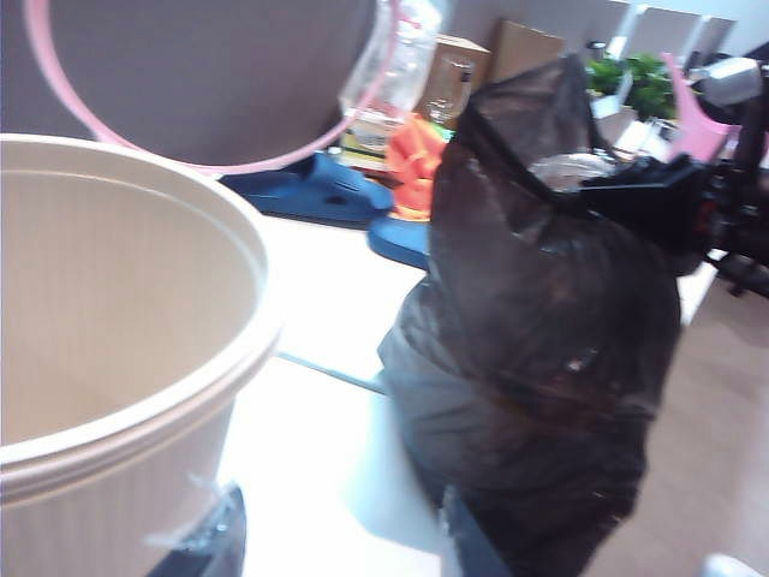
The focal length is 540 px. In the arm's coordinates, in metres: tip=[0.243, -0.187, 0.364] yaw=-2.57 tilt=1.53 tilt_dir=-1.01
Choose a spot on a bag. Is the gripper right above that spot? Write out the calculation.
Bag: at (541, 361)
Spot straight below the gripper: below the image
Error right in the image ≈ 0.120 m
Error up in the image ≈ 0.207 m
Image right, in the arm's axes = (cos(yaw), sin(yaw)) = (cos(-2.57), sin(-2.57)) = (-0.841, -0.541)
Image up, in the arm's axes = (-sin(yaw), cos(yaw)) = (0.541, -0.841)
Move = error right × image right + error up × image up = 0.120 × (-0.841, -0.541) + 0.207 × (0.541, -0.841) = (0.011, -0.239) m
New position = tip + move = (0.243, -0.187) + (0.011, -0.239) = (0.254, -0.426) m
Distance to move = √(0.011² + (-0.239)²) = 0.239 m
Lined up (within 0.02 m)? 0.239 ≥ 0.02, so no
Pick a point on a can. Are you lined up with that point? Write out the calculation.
Can: at (108, 313)
Spot straight below the gripper: below the image
Error right in the image ≈ -0.169 m
Error up in the image ≈ 0.257 m
Image right, in the arm's axes = (cos(yaw), sin(yaw)) = (cos(-2.57), sin(-2.57)) = (-0.841, -0.541)
Image up, in the arm's axes = (-sin(yaw), cos(yaw)) = (0.541, -0.841)
Move = error right × image right + error up × image up = -0.169 × (-0.841, -0.541) + 0.257 × (0.541, -0.841) = (0.281, -0.125) m
New position = tip + move = (0.243, -0.187) + (0.281, -0.125) = (0.524, -0.312) m
Distance to move = √(0.281² + (-0.125)²) = 0.308 m
Lined up (within 0.02 m)? 0.308 ≥ 0.02, so no
